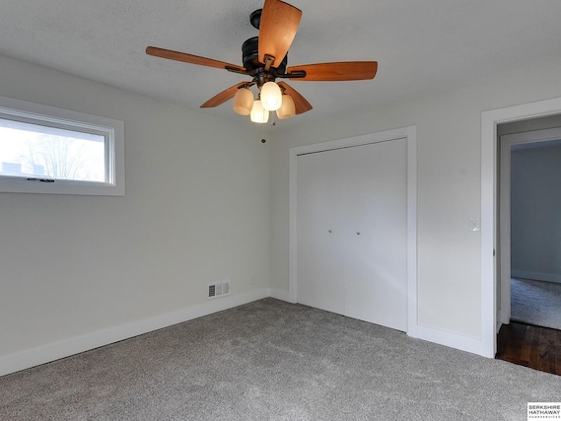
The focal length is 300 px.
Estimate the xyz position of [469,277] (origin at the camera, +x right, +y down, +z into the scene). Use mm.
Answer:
(1692, 599, 2706)

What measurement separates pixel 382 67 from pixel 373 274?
210 cm

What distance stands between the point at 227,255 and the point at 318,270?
1.18m

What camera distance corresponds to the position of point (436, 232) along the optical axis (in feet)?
9.51

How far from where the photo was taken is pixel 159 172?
10.6ft

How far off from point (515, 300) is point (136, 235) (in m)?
4.93

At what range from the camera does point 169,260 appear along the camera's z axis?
130 inches

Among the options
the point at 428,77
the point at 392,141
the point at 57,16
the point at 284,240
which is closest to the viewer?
the point at 57,16

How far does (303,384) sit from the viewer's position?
7.13 ft

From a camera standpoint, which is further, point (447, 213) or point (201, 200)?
point (201, 200)

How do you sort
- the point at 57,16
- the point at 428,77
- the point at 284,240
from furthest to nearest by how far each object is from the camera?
the point at 284,240 > the point at 428,77 > the point at 57,16

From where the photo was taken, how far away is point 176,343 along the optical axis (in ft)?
9.33

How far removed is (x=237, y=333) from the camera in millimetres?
3060

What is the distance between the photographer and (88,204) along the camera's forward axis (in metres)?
2.74

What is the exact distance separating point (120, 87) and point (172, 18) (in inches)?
52.5

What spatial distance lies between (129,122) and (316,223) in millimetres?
2378

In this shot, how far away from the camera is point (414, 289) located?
3022 millimetres

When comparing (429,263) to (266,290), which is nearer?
(429,263)

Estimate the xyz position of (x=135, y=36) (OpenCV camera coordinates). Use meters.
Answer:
(-0.95, -1.14, 2.01)

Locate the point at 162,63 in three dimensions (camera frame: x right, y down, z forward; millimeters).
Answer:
(-916, -1137, 2367)

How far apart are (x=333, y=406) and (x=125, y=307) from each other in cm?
214

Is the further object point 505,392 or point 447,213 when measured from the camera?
point 447,213

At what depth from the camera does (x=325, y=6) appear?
66.0 inches
